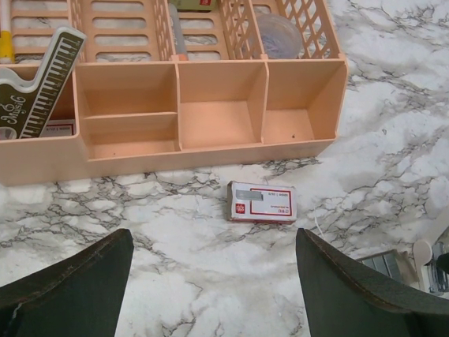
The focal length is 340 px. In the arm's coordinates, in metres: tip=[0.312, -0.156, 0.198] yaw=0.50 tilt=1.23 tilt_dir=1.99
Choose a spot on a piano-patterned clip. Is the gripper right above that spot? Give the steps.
Piano-patterned clip: at (20, 100)
Spot straight below the gripper: (176, 280)
Error right in the picture: about -0.129 m
Error up in the picture: about 0.119 m
Picture right, in the arm's axes = (cos(yaw), sin(yaw)) = (cos(0.50), sin(0.50)) = (0.878, 0.479)
Picture up, in the arm's axes = (-sin(yaw), cos(yaw)) = (-0.479, 0.878)
Move = error right * picture right + error up * picture up = -0.129 * (0.878, 0.479) + 0.119 * (-0.479, 0.878) = (-0.170, 0.043) m
Target = tip + move = (0.312, -0.156) + (-0.170, 0.043) = (0.142, -0.113) m
Length of the move = sqrt((-0.170)^2 + 0.043^2) = 0.175 m
Lined up (within 0.02 m)? 0.175 >= 0.02, so no
